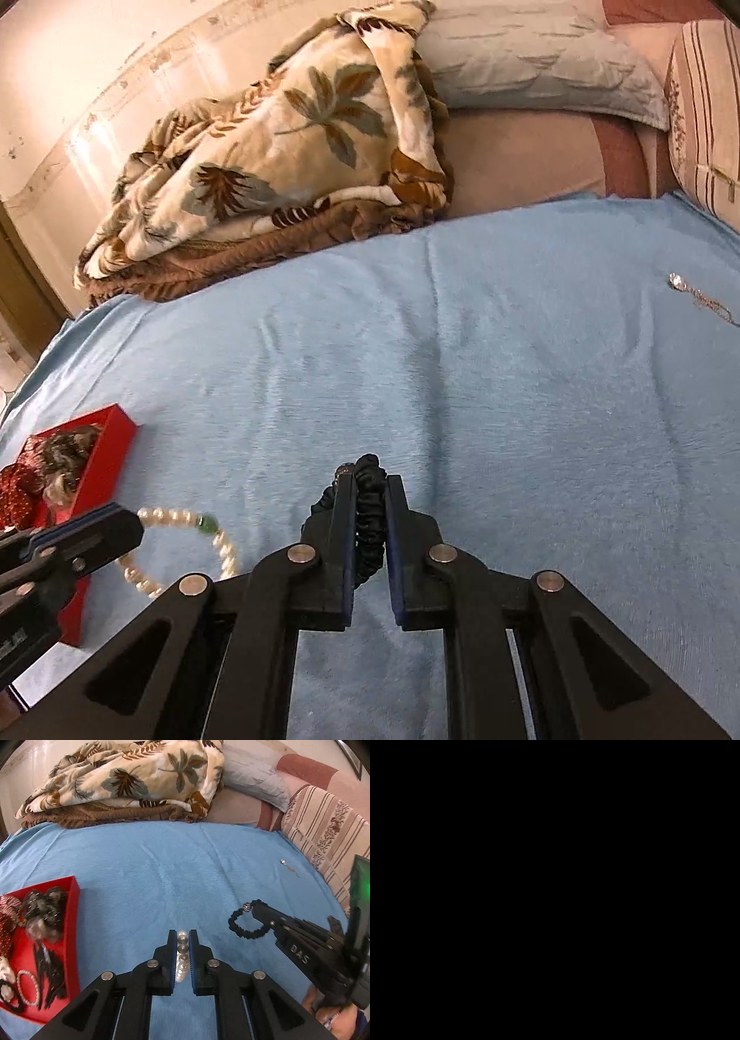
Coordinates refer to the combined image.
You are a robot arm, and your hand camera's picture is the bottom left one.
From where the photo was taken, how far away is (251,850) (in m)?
0.404

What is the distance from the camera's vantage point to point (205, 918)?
0.232 meters

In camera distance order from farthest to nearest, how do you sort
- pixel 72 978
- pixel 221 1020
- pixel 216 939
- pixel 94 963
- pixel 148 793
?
pixel 148 793, pixel 216 939, pixel 94 963, pixel 72 978, pixel 221 1020

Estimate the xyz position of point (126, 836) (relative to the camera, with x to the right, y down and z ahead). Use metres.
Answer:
(-0.156, -0.145, 0.357)

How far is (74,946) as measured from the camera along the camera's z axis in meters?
0.153

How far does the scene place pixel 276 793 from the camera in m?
0.430

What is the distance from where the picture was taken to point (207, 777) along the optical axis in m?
0.362

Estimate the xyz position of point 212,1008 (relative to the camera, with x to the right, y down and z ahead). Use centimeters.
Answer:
(3.6, 14.7, 14.0)

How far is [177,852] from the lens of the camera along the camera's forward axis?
0.335m

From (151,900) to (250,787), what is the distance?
1.766 feet

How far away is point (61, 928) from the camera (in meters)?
0.155

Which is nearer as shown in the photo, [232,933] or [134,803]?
[232,933]

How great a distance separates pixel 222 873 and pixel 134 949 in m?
0.230

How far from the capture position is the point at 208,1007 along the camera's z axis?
14.0 centimetres

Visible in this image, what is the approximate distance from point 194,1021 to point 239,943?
0.441ft

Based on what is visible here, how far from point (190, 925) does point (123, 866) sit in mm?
179
